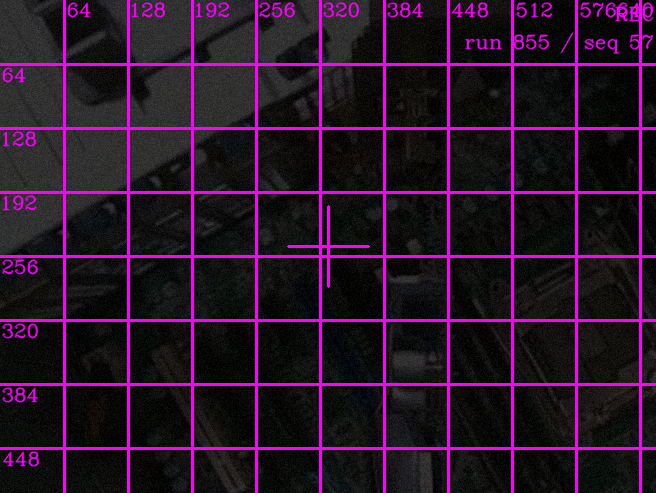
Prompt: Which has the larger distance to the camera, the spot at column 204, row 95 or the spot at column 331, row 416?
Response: The spot at column 331, row 416 lies farther out.

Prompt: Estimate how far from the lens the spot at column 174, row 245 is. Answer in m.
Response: 0.371 m or so.

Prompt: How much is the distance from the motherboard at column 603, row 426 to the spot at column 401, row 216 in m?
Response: ~0.153 m

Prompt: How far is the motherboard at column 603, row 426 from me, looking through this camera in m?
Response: About 0.387 m.

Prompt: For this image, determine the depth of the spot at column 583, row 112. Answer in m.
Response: About 0.393 m.

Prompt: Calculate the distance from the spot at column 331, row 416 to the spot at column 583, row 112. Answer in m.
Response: About 0.204 m, straight-line.

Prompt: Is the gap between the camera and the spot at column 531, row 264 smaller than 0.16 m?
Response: no

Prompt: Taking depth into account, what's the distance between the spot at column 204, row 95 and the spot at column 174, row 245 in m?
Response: That's roughly 0.131 m.

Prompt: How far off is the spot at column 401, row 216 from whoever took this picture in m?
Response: Close to 0.395 m.

